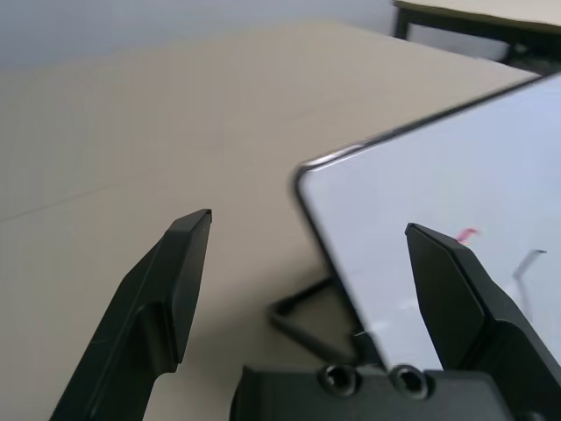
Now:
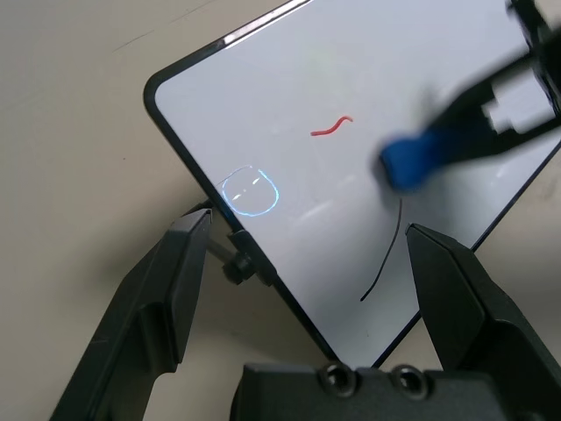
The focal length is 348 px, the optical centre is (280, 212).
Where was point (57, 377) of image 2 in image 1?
out of view
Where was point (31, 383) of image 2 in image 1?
out of view
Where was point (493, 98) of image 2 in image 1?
out of view
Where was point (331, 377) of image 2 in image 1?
on the gripper
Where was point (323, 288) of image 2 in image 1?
hidden
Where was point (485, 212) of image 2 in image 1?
out of view
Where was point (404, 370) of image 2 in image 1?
on the gripper
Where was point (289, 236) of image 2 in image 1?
hidden
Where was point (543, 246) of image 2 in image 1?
out of view
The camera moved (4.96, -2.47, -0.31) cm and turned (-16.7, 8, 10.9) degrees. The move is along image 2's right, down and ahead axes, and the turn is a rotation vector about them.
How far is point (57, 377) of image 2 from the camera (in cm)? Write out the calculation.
Same point in image 1: out of view, so can't triangulate
Estimated depth ≈ 23.0 cm
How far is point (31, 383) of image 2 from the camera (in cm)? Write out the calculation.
Same point in image 1: out of view, so can't triangulate
Estimated depth ≈ 22.7 cm
